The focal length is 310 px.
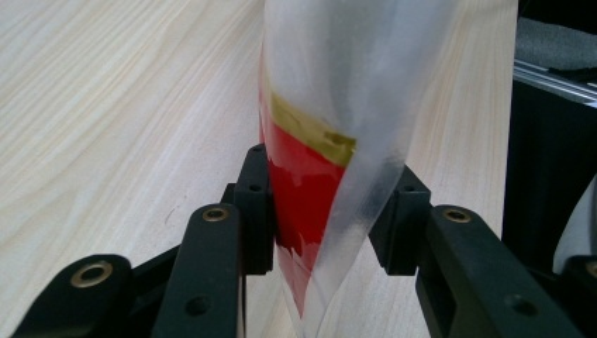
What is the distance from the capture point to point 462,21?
0.888ft

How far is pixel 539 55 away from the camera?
120.3 cm

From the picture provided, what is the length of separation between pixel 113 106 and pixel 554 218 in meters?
0.358

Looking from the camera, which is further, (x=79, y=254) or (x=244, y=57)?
(x=244, y=57)

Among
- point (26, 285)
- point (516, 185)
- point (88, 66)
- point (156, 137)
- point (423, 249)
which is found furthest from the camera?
point (516, 185)

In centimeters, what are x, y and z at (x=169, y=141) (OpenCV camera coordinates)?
(-8.1, -1.7, 19.3)

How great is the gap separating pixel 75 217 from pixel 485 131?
0.262 m

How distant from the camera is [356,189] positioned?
8.1 centimetres

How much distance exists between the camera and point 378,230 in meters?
0.091

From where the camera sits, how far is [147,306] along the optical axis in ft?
0.201

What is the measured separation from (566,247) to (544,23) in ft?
4.563

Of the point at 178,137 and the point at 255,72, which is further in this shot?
the point at 255,72

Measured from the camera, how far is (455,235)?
6.9 centimetres

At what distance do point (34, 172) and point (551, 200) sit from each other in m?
0.388

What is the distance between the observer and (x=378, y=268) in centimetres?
16.3

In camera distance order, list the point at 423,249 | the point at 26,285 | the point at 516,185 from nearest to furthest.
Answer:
the point at 423,249
the point at 26,285
the point at 516,185

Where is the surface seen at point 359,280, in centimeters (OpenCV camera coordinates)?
(3.3, 5.9, 15.9)

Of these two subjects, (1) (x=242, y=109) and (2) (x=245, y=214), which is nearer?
(2) (x=245, y=214)

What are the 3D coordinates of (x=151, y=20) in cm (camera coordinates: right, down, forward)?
(-11.9, -12.2, 24.8)

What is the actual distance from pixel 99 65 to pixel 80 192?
0.339 ft

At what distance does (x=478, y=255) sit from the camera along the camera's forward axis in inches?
2.48

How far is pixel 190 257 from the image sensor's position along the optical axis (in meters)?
0.062

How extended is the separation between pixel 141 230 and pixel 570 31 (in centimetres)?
177.4
